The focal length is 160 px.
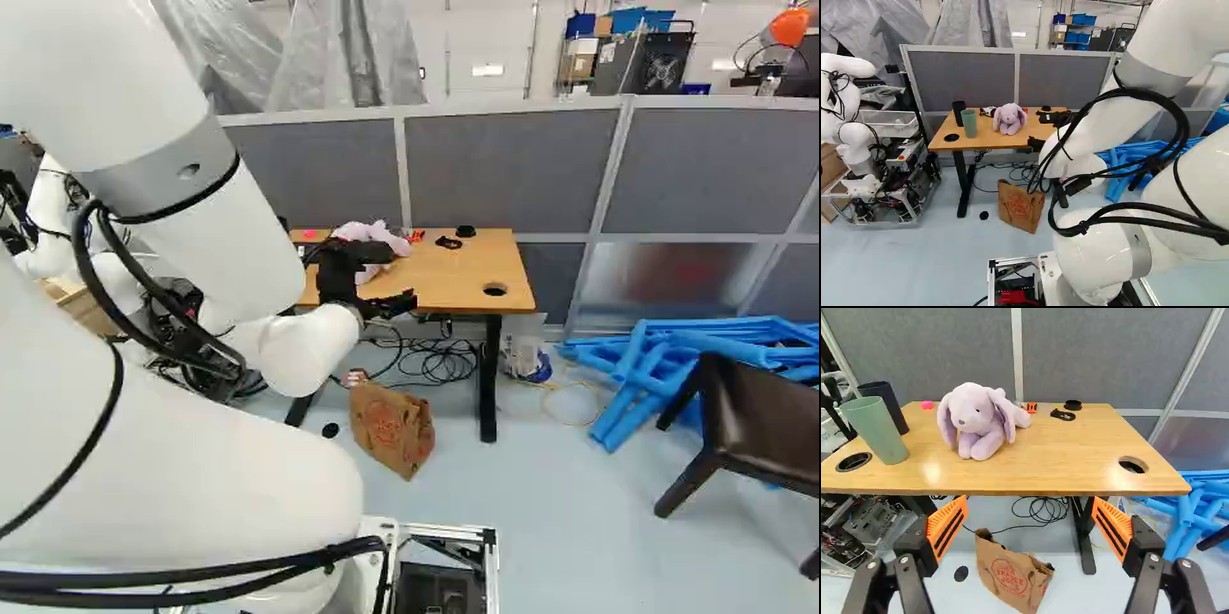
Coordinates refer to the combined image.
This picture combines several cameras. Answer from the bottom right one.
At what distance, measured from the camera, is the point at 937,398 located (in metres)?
0.917

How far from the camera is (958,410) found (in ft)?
1.245

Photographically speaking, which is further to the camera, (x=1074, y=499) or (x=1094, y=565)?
(x=1074, y=499)

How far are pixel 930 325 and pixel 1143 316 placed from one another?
91.1 cm

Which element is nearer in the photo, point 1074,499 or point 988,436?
point 988,436

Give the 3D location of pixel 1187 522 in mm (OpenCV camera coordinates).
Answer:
(892, 336, 791)

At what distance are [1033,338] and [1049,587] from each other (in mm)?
1198

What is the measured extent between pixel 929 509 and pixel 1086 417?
0.877 m

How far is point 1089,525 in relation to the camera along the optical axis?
0.834 m

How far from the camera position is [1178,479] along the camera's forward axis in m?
0.386

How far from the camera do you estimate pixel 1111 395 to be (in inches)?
33.13

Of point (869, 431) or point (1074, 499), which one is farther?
point (1074, 499)

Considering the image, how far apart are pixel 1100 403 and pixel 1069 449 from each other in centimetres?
50.8

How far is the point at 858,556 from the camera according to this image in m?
0.780

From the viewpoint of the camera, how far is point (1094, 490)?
1.221 ft

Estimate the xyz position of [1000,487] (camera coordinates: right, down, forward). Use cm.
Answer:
(-5.8, 6.6, 38.4)

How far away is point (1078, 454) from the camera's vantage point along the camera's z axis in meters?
0.487

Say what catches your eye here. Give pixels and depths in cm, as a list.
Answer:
- bag (1012, 577): 65.7 cm
- purple plush rabbit (976, 420): 39.6 cm
- wooden tabletop (1052, 462): 45.4 cm
- green cup (876, 430): 39.0 cm
